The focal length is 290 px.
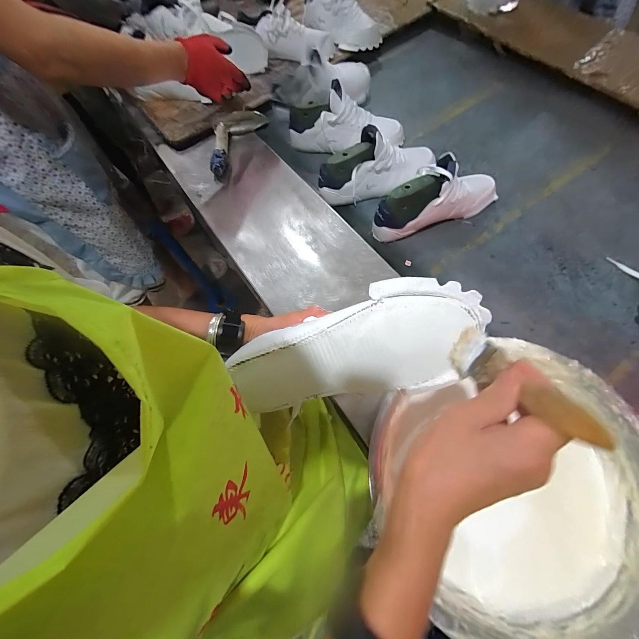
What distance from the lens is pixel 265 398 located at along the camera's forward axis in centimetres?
31.4

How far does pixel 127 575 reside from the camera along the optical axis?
0.136m

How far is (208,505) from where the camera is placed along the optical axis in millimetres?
180

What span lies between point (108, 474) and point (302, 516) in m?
0.288

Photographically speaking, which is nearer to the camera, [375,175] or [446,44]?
[375,175]

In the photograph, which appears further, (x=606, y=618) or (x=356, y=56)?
(x=356, y=56)

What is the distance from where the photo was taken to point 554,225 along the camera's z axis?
23.43 inches

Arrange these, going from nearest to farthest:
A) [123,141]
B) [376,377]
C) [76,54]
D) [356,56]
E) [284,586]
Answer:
[376,377] → [284,586] → [76,54] → [356,56] → [123,141]

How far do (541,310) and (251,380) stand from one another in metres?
0.556

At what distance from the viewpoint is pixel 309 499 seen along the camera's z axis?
1.253 feet

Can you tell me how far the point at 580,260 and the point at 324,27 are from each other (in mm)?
953

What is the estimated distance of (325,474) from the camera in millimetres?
406

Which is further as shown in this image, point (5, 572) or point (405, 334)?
point (405, 334)

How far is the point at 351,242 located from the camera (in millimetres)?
587

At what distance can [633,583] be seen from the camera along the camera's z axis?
311 mm

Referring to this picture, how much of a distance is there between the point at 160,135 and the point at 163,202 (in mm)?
937

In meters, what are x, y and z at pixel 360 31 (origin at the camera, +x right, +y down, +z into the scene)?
(0.116, -0.817, 0.809)

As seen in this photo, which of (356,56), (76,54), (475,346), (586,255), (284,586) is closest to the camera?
(475,346)

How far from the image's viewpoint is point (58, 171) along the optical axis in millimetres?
584

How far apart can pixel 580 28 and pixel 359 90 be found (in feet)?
1.957

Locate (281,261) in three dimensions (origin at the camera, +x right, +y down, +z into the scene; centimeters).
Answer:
(-7.9, -12.1, 59.9)

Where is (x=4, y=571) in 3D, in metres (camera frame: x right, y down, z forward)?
(-0.123, 0.098, 0.111)

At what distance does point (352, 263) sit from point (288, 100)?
0.495 m
